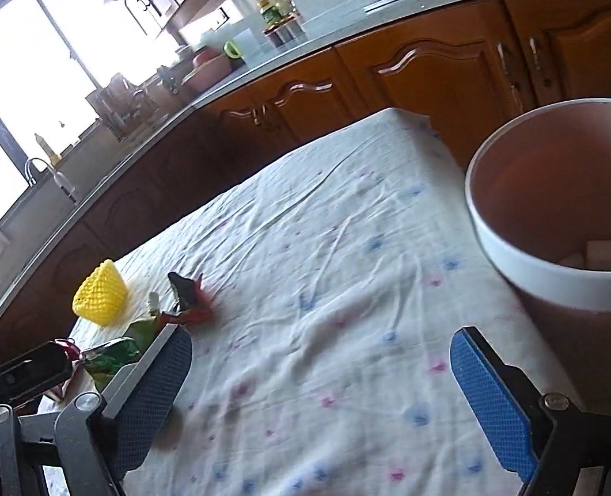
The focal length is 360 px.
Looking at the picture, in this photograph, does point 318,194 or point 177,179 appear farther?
point 177,179

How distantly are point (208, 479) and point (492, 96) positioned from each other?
797mm

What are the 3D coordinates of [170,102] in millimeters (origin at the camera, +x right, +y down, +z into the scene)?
(-744, -787, 1726)

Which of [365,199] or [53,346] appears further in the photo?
[365,199]

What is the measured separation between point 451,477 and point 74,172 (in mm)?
1959

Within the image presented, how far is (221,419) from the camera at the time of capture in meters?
0.236

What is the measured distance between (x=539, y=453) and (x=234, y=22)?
2.078 metres

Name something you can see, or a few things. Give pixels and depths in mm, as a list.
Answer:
- pink bin [594,204]: 266 mm

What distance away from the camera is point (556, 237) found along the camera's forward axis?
0.302m

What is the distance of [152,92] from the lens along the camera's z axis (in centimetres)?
166.3

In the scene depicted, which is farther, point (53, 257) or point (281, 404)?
point (53, 257)

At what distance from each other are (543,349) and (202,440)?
0.767 ft

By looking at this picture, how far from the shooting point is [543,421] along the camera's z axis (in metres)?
0.063

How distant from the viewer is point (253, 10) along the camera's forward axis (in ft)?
4.872

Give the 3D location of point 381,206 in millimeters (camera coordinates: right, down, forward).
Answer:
(69, -38, 316)

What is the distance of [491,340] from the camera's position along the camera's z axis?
0.556 ft

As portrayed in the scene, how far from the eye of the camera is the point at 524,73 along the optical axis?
1.784 ft

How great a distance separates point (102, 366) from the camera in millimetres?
248
